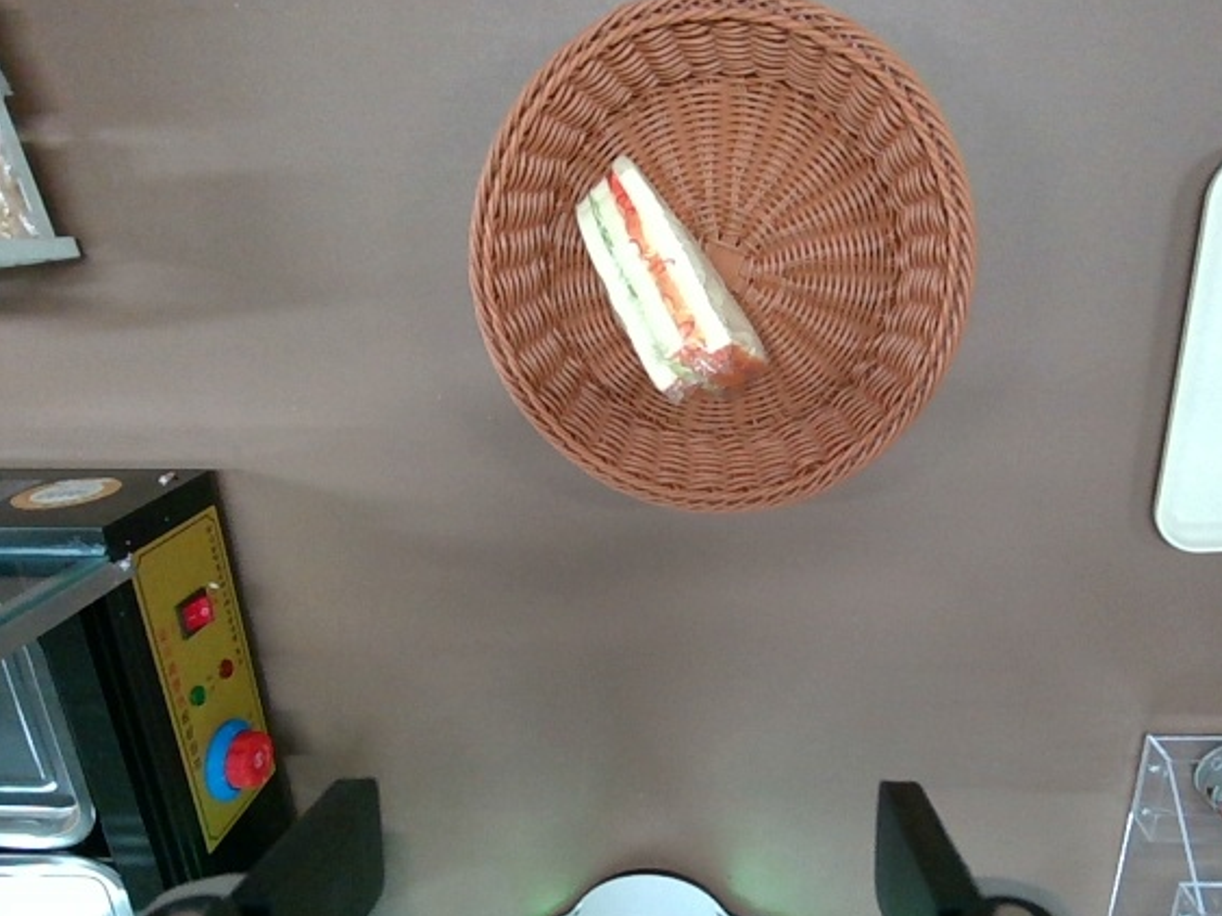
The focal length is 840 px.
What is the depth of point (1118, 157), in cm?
50.7
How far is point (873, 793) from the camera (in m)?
0.687
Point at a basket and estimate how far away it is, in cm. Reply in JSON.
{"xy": [782, 131], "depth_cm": 49.8}
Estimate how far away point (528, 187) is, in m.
0.493
